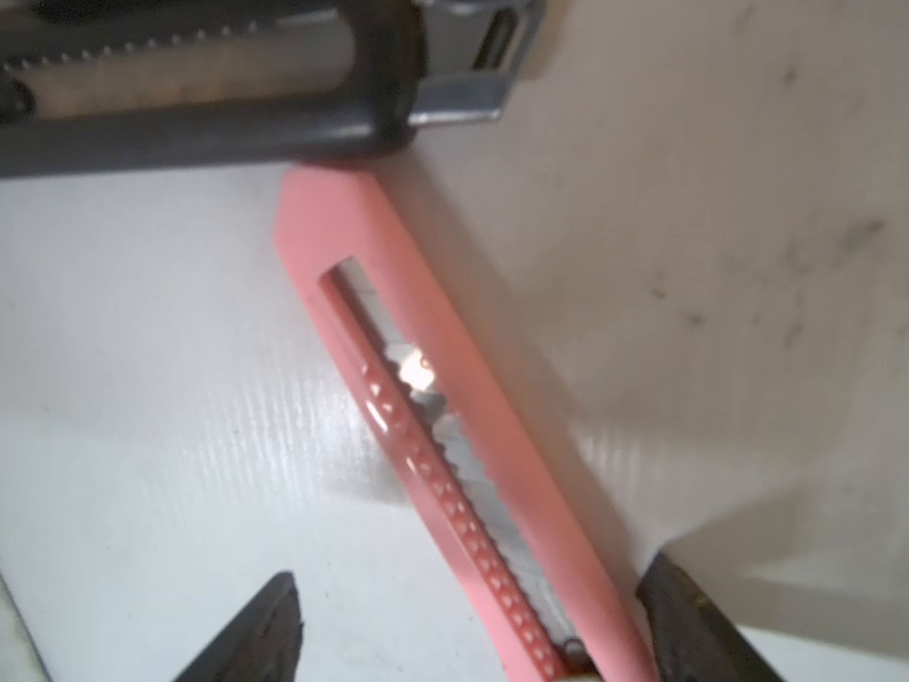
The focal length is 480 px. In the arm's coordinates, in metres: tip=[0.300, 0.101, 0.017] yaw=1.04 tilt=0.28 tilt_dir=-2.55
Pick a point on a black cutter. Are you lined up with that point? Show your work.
Black cutter: at (109, 93)
Spot straight below the gripper: (467, 591)
Gap right in the picture ~ -0.068 m
Gap up in the picture ~ 0.089 m
Picture right, in the arm's axes = (cos(yaw), sin(yaw)) = (cos(1.04), sin(1.04)) = (0.506, 0.862)
Picture up, in the arm's axes = (-sin(yaw), cos(yaw)) = (-0.862, 0.506)
Move = gap right * picture right + gap up * picture up = -0.068 * (0.506, 0.862) + 0.089 * (-0.862, 0.506) = (-0.111, -0.014) m
Target = tip + move = (0.300, 0.101) + (-0.111, -0.014) = (0.189, 0.087) m
Length of the move = sqrt((-0.111)**2 + (-0.014)**2) = 0.112 m
Lined up (within 0.02 m)? 0.112 >= 0.02, so no
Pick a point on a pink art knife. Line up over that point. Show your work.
Pink art knife: at (441, 429)
Spot straight below the gripper: (467, 591)
Gap right in the picture ~ -0.007 m
Gap up in the picture ~ 0.032 m
Picture right, in the arm's axes = (cos(yaw), sin(yaw)) = (cos(1.04), sin(1.04)) = (0.506, 0.862)
Picture up, in the arm's axes = (-sin(yaw), cos(yaw)) = (-0.862, 0.506)
Move = gap right * picture right + gap up * picture up = -0.007 * (0.506, 0.862) + 0.032 * (-0.862, 0.506) = (-0.031, 0.010) m
Target = tip + move = (0.300, 0.101) + (-0.031, 0.010) = (0.269, 0.111) m
Length of the move = sqrt((-0.031)**2 + 0.010**2) = 0.033 m
Lined up already (within 0.02 m)? 0.033 >= 0.02, so no
